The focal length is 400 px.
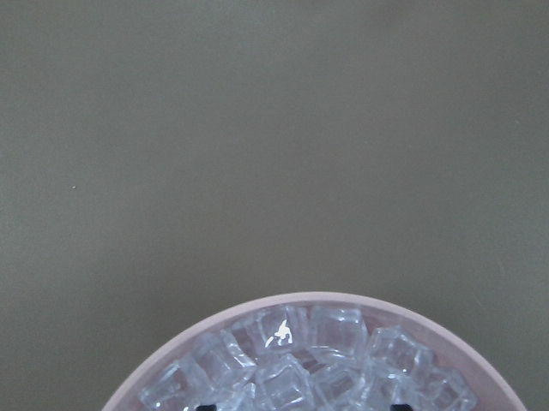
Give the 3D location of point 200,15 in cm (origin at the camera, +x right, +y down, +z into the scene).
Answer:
(-5.2, -13.5, 27.9)

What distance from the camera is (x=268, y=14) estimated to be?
0.925 ft

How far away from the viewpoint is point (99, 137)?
0.26 m

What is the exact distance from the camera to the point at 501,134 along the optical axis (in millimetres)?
282

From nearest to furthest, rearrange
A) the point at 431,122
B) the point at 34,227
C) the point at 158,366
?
the point at 158,366 → the point at 34,227 → the point at 431,122

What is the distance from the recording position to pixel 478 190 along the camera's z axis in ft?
0.90

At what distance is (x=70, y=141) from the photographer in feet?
0.86

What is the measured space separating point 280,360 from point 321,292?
6.6 centimetres

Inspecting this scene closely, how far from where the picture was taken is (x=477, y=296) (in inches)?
10.49

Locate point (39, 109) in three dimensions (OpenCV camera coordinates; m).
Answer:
(-0.156, -0.066, 0.264)

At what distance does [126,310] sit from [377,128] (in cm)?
20.5

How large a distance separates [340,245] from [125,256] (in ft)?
0.46

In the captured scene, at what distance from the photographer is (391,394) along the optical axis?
0.624ft

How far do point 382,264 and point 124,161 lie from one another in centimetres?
18.3

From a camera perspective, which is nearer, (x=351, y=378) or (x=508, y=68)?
(x=351, y=378)

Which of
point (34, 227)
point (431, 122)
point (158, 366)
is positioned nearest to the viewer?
point (158, 366)

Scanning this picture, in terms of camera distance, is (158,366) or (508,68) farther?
(508,68)

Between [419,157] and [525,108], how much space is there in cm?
8.9

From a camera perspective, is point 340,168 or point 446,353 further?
point 340,168

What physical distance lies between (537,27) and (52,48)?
1.139 feet

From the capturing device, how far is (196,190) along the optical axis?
26.4 cm

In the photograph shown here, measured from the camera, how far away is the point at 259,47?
27.9 cm

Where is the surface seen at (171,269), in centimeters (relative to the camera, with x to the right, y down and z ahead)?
(-6.6, 4.0, 25.7)
